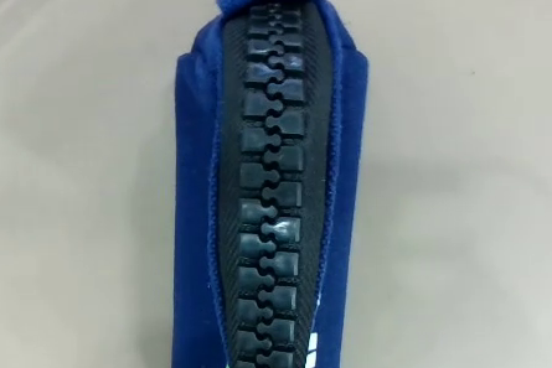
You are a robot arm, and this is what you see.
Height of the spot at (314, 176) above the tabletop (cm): 10.3
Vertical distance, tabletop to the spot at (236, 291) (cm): 10.7
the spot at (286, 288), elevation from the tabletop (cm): 10.7
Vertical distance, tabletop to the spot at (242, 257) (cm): 10.6
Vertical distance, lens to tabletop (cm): 19.1
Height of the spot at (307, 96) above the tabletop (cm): 10.1
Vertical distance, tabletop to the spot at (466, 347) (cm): 0.0
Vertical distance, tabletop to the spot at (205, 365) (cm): 5.7
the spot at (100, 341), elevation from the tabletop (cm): 0.0
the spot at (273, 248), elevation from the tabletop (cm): 10.6
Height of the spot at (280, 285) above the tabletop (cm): 10.7
